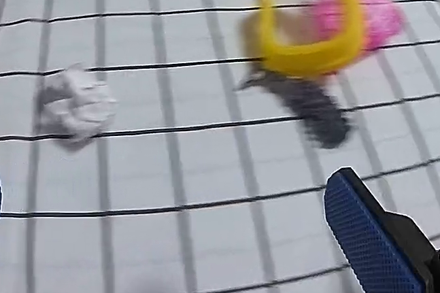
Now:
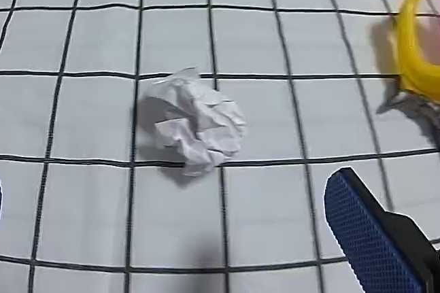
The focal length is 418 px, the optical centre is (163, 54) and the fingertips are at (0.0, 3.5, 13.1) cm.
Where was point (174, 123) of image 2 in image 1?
[58, 103]
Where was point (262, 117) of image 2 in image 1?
[137, 98]
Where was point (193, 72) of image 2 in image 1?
[80, 66]
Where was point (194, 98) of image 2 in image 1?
[72, 83]
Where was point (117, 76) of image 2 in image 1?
[26, 74]
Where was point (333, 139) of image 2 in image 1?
[196, 112]
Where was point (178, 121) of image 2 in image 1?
[61, 101]
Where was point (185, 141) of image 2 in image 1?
[66, 116]
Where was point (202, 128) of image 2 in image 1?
[78, 105]
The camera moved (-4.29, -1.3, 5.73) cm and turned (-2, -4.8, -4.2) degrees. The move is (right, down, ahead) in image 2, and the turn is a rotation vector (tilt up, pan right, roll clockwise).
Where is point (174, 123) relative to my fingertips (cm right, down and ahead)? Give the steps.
In image 1: (58, 103)
Lens distortion: small
Corrected for the turn = (58, 103) rotated by (2, 4.8, 4.2) degrees = (92, 81)
Parallax in x = 92 − 174 = -82 px
Pixels from centre = 92 − 163 = -71 px
Depth = (focal length × move right − pixels from centre × move ahead) / parallax = (418 × (-4.29) − (-71) × 5.73) / (-82) = (-1793.22 − (-406.83)) / (-82) = -1386.39 / (-82) = 16.9 cm
Right of the camera = (x − centre x) × depth / focal length = (174 − 163) × 16.9 / 418 = 0.4 cm
Down from the camera = (y − centre y) × depth / focal length = (123 − 54) × 16.9 / 418 = 2.8 cm
Offset = (right, down, depth) − fingertips = (0.4, 2.8, 16.9) − (0.0, 3.5, 13.1) = (0.4, -0.7, 3.8) cm
Between the fingers? no
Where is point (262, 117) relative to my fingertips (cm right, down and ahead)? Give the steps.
In image 1: (137, 98)
Lens distortion: small
Corrected for the turn = (137, 98) rotated by (2, 4.8, 4.2) degrees = (169, 82)
Parallax in x = 169 − 262 = -93 px
Pixels from centre = 169 − 163 = 6 px
Depth = (focal length × move right − pixels from centre × move ahead) / parallax = (418 × (-4.29) − 6 × 5.73) / (-93) = (-1793.22 − 34.38) / (-93) = -1827.6 / (-93) = 19.7 cm
Right of the camera ≈ 4.8 cm
Down from the camera ≈ 3.0 cm
Offset = (right, down, depth) − fingertips = (4.8, 3.0, 19.7) − (0.0, 3.5, 13.1) = (4.8, -0.5, 6.6) cm
Between the fingers? no
